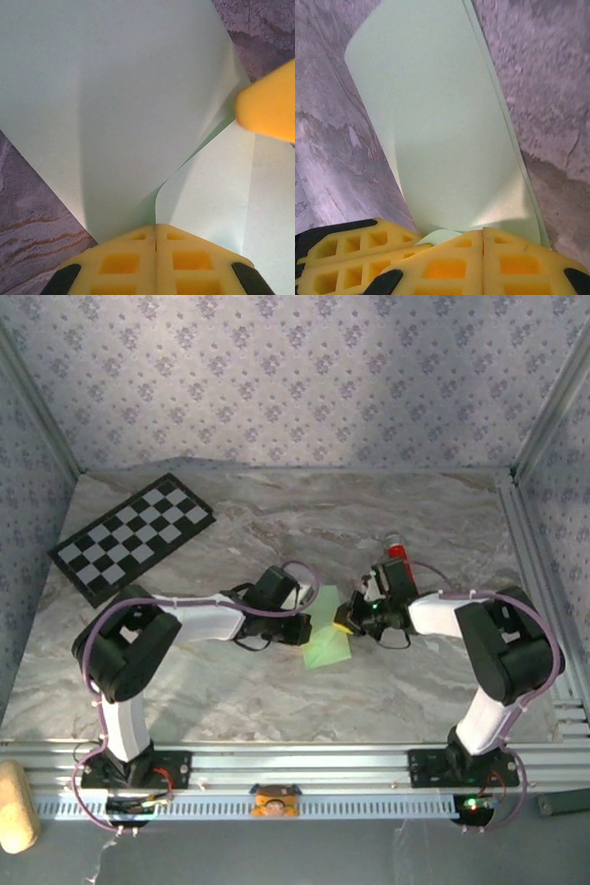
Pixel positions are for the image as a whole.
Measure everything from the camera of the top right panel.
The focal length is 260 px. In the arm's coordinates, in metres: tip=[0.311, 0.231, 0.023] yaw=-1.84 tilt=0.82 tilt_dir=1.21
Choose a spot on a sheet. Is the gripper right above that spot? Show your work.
Sheet: pixel (447, 137)
Going straight down, the gripper lands at: (496, 232)
Error right in the image: about -0.026 m
Error up in the image: about 0.032 m
Image right, in the arm's axes = (cos(yaw), sin(yaw)) = (cos(-1.84), sin(-1.84)) = (-0.266, -0.964)
Image up, in the arm's axes = (-sin(yaw), cos(yaw)) = (0.964, -0.266)
Move = error right * image right + error up * image up = -0.026 * (-0.266, -0.964) + 0.032 * (0.964, -0.266) = (0.038, 0.017) m
Goal = tip + move = (0.311, 0.231) + (0.038, 0.017) = (0.349, 0.248) m
Length of the move = sqrt(0.038^2 + 0.017^2) = 0.042 m
Lined up (within 0.02 m)? 0.042 >= 0.02, so no
